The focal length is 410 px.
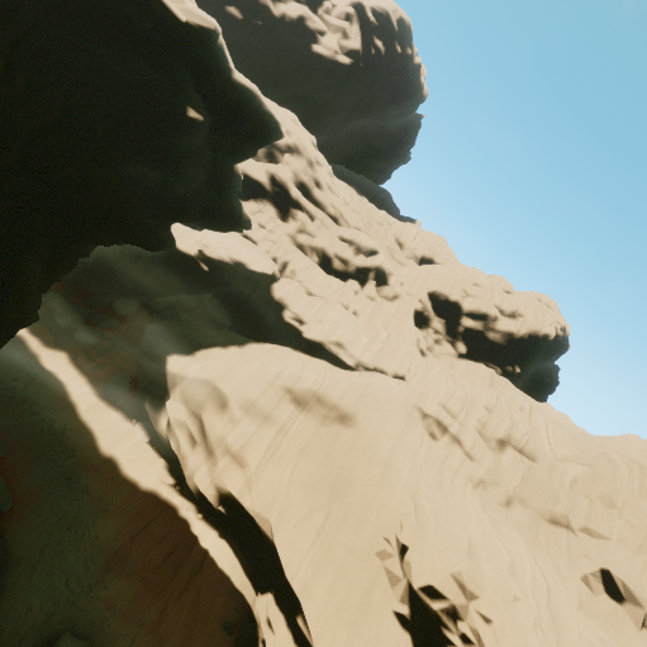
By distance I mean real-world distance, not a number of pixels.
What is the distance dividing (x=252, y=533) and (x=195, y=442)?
6006mm

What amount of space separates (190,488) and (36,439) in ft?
25.7

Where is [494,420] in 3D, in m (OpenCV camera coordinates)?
(10.22, 5.84, 23.65)

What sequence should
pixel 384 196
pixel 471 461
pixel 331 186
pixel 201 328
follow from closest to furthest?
pixel 471 461 < pixel 201 328 < pixel 331 186 < pixel 384 196

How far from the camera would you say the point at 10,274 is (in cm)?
1177

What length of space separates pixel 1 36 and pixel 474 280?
123ft

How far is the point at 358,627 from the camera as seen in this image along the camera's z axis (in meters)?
15.8

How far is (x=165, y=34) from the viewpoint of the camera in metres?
12.5

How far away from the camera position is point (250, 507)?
19340 millimetres

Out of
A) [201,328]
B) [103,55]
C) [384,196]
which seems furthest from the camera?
[384,196]

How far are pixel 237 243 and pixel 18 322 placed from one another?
1929cm

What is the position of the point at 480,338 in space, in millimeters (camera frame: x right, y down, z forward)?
(14878, 1498, 37995)

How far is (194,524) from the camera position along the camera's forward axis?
67.0 feet

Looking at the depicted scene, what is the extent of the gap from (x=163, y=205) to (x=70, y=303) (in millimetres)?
20344

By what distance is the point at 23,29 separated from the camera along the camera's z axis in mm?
10569

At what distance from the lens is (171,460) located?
942 inches

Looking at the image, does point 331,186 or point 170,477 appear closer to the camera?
point 170,477

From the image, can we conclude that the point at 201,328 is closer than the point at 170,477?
No

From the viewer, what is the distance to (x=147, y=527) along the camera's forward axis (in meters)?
19.5

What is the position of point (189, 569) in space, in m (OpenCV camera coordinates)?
(-6.21, 11.42, 18.25)

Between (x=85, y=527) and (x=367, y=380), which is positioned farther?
(x=367, y=380)

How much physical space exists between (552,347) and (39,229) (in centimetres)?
4635

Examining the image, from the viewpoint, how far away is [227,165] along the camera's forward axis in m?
16.6
